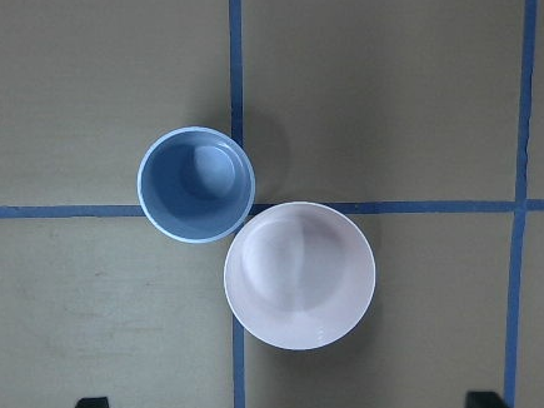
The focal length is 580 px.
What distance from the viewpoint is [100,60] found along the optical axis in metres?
0.47

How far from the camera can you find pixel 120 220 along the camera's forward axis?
48.9 centimetres

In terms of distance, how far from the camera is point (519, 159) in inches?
19.58

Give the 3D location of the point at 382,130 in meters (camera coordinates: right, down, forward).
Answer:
(0.091, -0.061, 0.489)

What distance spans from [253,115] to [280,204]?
0.08 metres

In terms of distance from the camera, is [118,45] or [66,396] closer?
[118,45]

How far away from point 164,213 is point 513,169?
0.29 m

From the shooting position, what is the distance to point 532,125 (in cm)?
49.4

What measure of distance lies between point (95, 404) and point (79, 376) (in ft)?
1.32

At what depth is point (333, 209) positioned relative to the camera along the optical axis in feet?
1.47

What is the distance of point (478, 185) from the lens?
0.50 metres

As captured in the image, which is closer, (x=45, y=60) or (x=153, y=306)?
(x=45, y=60)

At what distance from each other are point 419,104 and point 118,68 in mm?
251

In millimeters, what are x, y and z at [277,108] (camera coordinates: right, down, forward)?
(4, -80, 483)

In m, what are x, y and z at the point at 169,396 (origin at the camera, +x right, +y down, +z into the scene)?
(-0.091, 0.170, 0.512)

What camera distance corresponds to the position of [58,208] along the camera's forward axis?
485mm

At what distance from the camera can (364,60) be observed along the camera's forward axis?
18.93 inches

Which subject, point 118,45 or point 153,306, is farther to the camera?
point 153,306

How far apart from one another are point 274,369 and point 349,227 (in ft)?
0.49

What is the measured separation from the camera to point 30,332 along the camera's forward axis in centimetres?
49.8

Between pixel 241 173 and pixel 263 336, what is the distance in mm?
131
